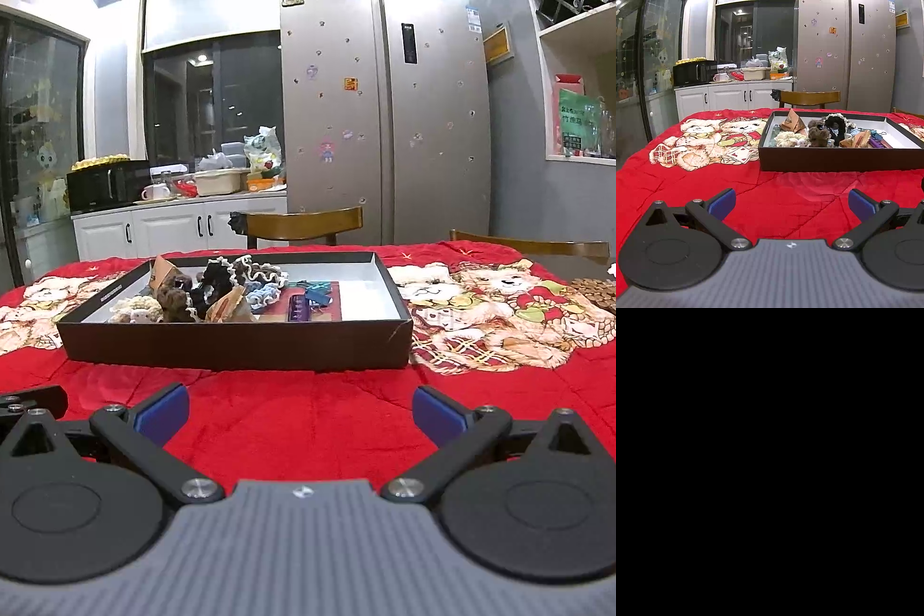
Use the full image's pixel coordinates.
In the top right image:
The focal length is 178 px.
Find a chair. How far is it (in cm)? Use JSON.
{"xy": [809, 98], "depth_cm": 118.6}
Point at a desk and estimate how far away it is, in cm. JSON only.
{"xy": [797, 201], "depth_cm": 21.6}
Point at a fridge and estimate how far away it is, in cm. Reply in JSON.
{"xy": [847, 52], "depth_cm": 129.6}
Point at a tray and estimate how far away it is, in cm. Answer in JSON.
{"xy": [844, 159], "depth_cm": 26.8}
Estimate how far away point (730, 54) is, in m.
1.992
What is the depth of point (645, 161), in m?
0.271
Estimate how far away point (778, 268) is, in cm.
4.7
